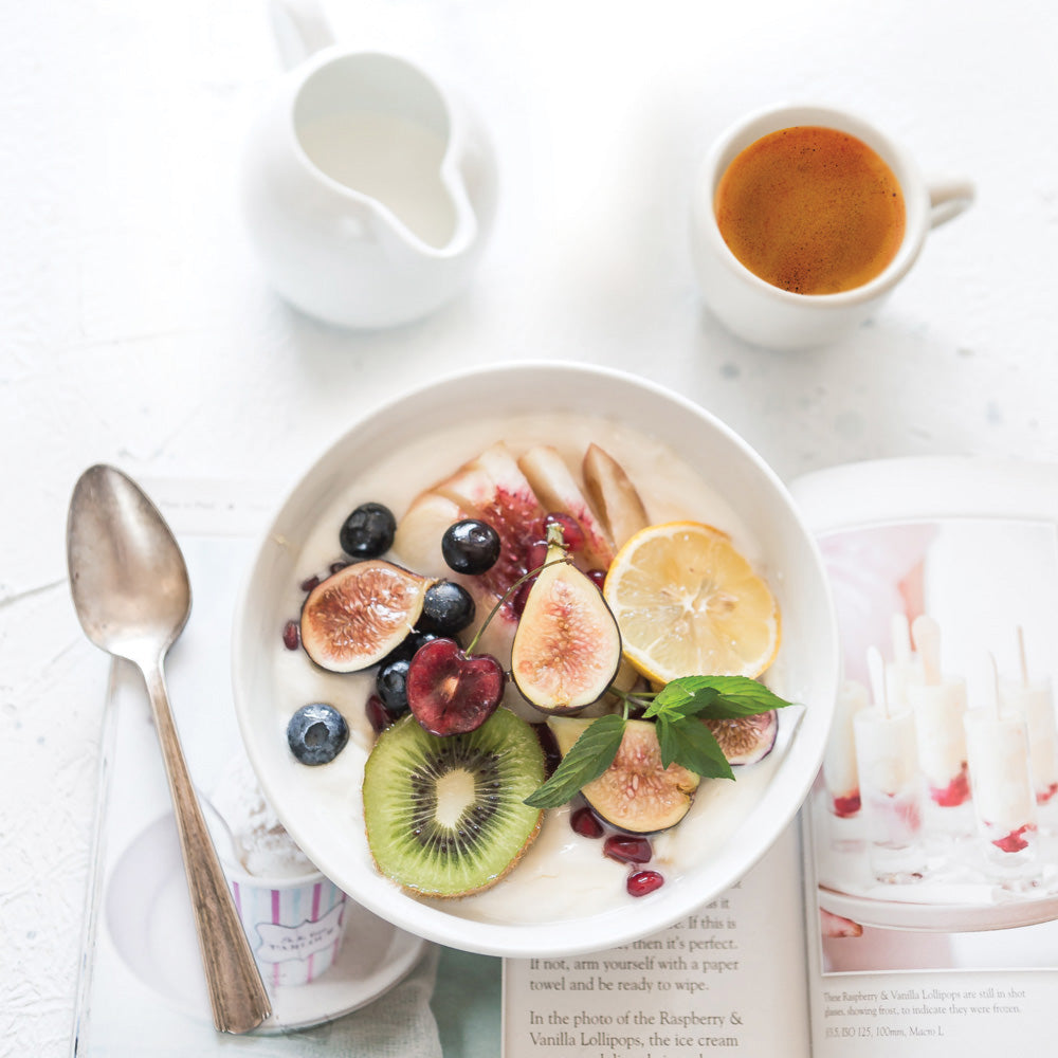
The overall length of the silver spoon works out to 6.7 inches.
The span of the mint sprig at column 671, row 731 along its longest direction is 2.7 inches.
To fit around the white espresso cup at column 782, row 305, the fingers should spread 2.7 inches.
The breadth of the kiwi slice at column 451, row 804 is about 1.9 inches.
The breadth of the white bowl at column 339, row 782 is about 6.4 inches.
